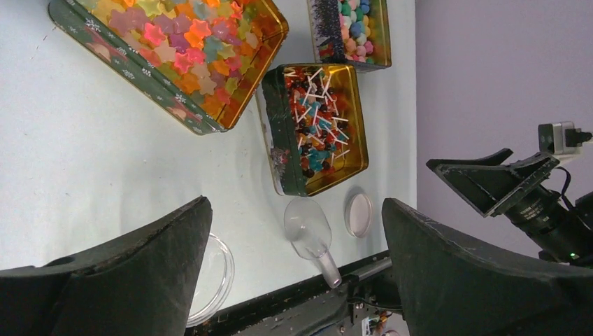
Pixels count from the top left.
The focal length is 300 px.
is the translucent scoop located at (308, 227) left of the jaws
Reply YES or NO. NO
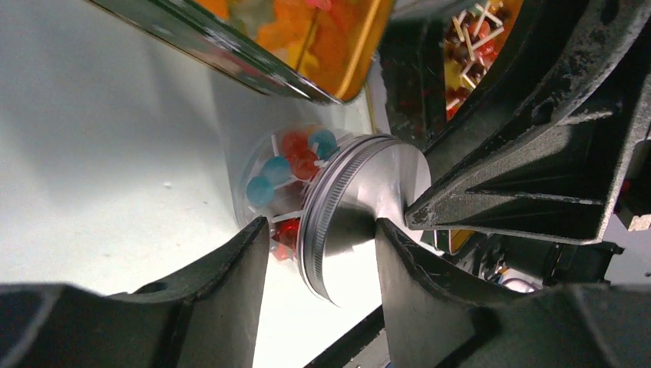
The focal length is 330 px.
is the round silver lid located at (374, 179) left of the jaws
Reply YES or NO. NO
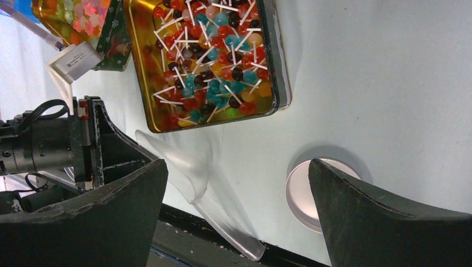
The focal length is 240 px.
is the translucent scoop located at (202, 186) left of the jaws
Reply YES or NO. YES
